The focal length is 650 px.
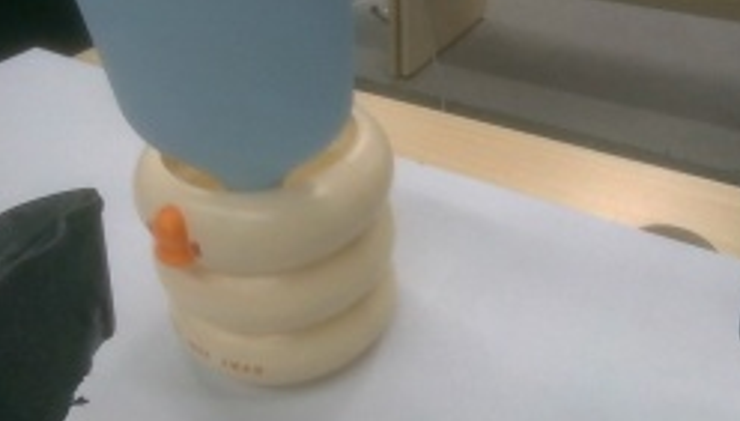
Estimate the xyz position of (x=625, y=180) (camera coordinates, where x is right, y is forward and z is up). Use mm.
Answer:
(168, 428, 20)

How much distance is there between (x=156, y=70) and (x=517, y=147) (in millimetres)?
331

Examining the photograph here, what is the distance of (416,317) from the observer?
1.019 ft

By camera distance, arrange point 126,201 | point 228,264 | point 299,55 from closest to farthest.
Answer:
point 299,55 < point 228,264 < point 126,201

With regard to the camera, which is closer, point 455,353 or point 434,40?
point 455,353

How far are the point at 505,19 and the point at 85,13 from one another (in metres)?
2.34

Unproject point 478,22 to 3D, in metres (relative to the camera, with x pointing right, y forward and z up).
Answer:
(0.394, 2.310, 0.682)

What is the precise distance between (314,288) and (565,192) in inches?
9.11

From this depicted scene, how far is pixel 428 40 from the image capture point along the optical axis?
2.01 metres

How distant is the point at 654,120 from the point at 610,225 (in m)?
1.57

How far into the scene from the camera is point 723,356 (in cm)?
28.5

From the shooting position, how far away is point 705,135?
170.8 centimetres

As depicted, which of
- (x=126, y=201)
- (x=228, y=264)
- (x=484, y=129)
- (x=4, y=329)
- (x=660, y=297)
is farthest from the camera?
(x=484, y=129)

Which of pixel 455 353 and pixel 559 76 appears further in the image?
pixel 559 76

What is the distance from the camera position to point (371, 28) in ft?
7.55

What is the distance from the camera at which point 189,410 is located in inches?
10.86

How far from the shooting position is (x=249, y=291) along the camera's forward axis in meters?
0.24

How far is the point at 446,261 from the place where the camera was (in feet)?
1.12

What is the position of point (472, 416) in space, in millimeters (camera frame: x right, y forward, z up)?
(41, 268, -82)

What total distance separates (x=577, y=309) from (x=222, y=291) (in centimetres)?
16.7

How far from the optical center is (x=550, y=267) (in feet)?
1.09

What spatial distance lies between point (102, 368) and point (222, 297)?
3.46 inches

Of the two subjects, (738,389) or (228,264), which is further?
(738,389)
